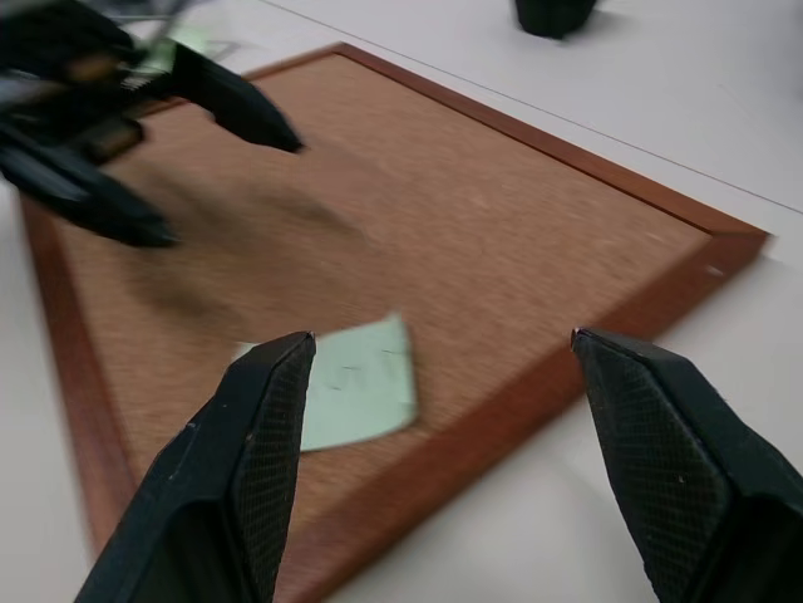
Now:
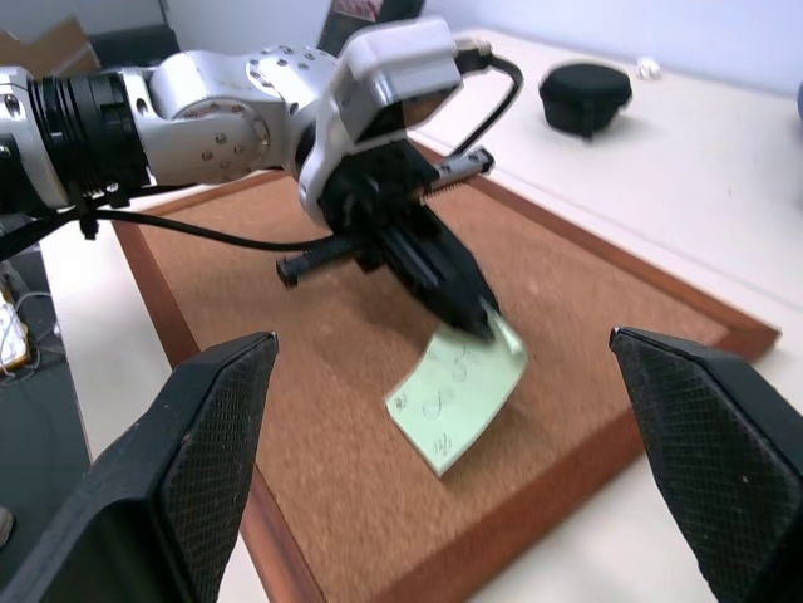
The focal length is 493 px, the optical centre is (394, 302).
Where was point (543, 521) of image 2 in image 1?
[458, 476]
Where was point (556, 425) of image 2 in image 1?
[487, 356]
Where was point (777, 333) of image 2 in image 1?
[765, 237]
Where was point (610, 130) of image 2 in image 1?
[586, 28]
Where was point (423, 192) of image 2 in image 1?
moved
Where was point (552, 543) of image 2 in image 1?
[472, 501]
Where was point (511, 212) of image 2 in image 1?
[460, 118]
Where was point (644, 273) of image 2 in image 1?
[610, 176]
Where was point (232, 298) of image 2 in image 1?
hidden
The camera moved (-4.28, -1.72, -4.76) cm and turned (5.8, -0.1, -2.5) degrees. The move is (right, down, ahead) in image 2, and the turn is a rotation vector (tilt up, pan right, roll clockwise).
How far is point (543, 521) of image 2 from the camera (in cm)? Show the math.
Match in image 1: (458, 476)
Lens distortion: small
Corrected for the turn = (458, 476) rotated by (-5.8, 0.1, 2.5) degrees = (453, 537)
Parallax in x = 453 − 543 = -90 px
Pixels from centre = 453 − 394 = 59 px
Depth = (focal length × move right − pixels from centre × move ahead) / parallax = (493 × (-4.28) − 59 × (-4.76)) / (-90) = (-2110.04 − (-280.84)) / (-90) = -1829.2 / (-90) = 20.3 cm
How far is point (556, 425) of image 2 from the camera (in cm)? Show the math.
Match in image 1: (487, 356)
Lens distortion: small
Corrected for the turn = (487, 356) rotated by (-5.8, 0.1, 2.5) degrees = (486, 411)
Parallax in x = 486 − 556 = -70 px
Pixels from centre = 486 − 394 = 92 px
Depth = (focal length × move right − pixels from centre × move ahead) / parallax = (493 × (-4.28) − 92 × (-4.76)) / (-70) = (-2110.04 − (-437.92)) / (-70) = -1672.12 / (-70) = 23.9 cm
